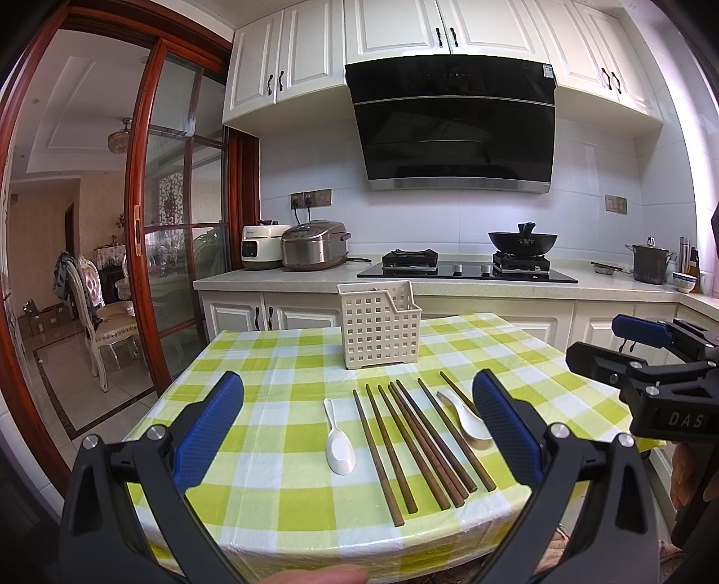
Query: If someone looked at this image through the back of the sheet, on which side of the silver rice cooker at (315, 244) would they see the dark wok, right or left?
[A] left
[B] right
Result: A
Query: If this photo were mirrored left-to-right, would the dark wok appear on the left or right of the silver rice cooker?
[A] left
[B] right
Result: A
